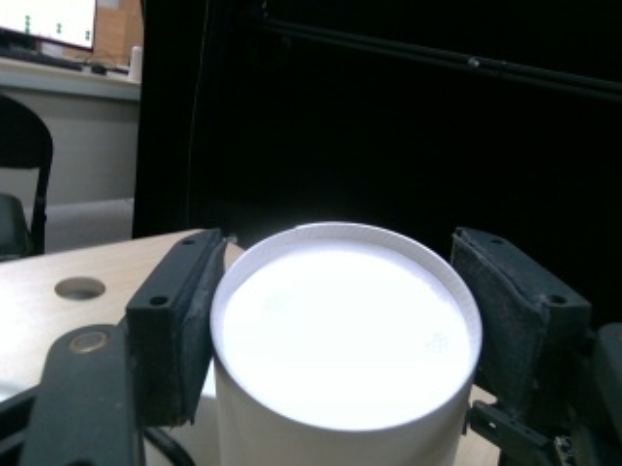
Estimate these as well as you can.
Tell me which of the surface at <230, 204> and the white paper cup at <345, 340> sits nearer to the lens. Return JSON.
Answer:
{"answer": "white paper cup at <345, 340>"}
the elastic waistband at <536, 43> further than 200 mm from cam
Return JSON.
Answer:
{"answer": null}
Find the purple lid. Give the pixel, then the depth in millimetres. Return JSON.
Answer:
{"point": null, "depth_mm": null}
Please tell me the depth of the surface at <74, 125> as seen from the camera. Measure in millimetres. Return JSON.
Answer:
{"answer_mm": 1453}
